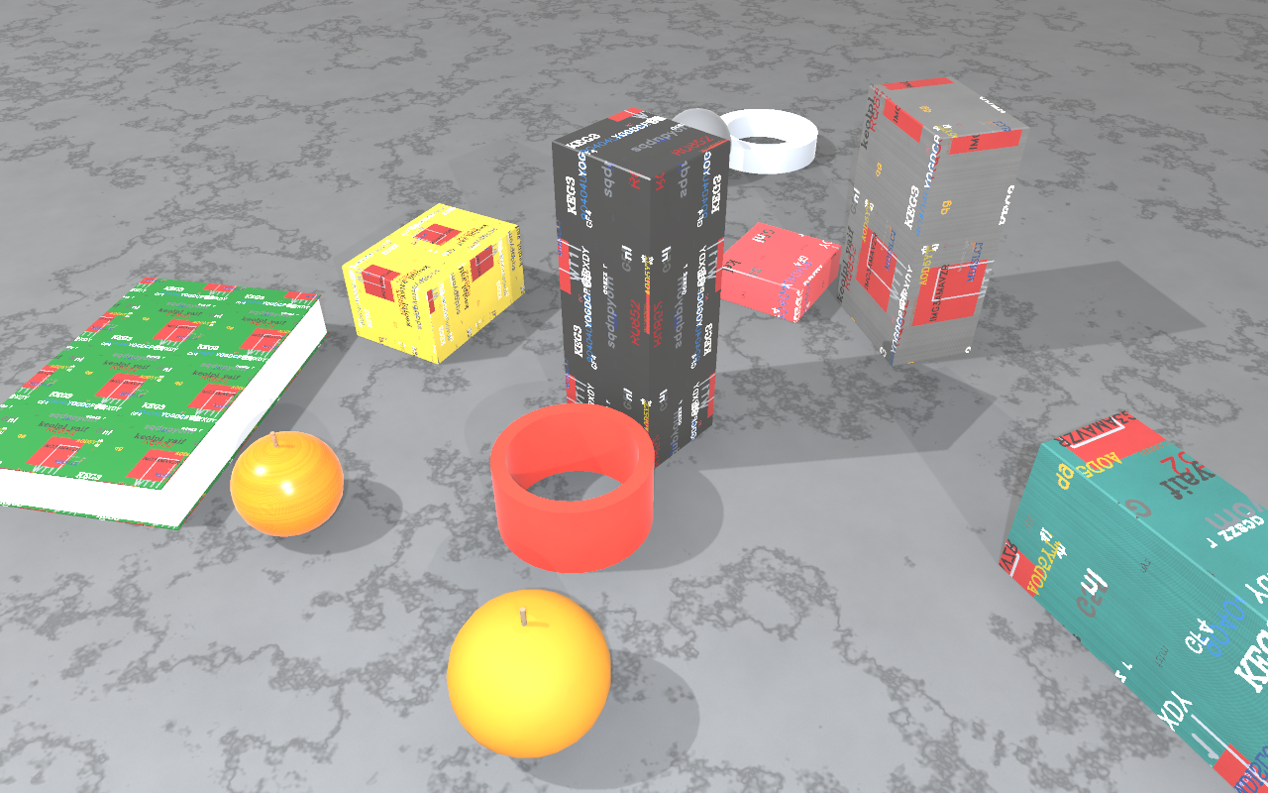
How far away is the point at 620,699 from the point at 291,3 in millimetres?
1284

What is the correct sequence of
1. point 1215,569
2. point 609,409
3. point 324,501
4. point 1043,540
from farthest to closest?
point 609,409 → point 324,501 → point 1043,540 → point 1215,569

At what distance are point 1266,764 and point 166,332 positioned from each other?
683 mm

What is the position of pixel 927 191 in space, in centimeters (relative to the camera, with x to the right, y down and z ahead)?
(18.6, -13.0, 59.7)

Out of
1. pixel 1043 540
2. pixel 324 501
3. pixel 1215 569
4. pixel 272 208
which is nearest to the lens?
pixel 1215 569

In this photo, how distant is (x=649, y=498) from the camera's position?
1.757 ft

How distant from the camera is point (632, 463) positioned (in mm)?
563

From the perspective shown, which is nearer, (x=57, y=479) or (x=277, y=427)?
(x=57, y=479)

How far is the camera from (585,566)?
52.7cm

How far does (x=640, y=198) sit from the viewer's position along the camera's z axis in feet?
1.57

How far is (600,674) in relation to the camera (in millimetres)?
420

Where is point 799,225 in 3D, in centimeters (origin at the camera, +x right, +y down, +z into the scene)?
(15.0, -15.5, 85.1)

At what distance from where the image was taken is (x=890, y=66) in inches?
46.27

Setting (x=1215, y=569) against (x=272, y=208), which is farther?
(x=272, y=208)

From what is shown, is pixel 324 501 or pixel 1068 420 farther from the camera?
pixel 1068 420

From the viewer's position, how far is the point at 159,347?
0.64 m

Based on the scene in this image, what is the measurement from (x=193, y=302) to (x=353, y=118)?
0.43m

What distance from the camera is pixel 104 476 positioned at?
543 millimetres

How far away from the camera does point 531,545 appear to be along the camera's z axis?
524 mm

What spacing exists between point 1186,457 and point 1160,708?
0.402ft

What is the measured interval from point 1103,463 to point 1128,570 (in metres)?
0.05

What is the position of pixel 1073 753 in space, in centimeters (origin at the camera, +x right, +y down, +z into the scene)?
(20.7, 16.8, 44.2)

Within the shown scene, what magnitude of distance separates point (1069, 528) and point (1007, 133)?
25.6cm
